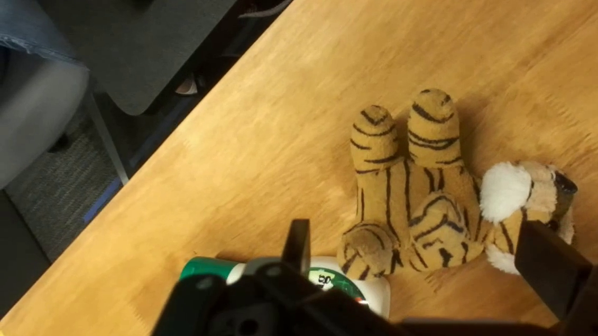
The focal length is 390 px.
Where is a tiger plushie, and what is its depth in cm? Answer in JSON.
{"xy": [433, 220], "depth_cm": 17.0}
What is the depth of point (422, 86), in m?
0.257
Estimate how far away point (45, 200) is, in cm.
139.5
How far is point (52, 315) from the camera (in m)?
0.366
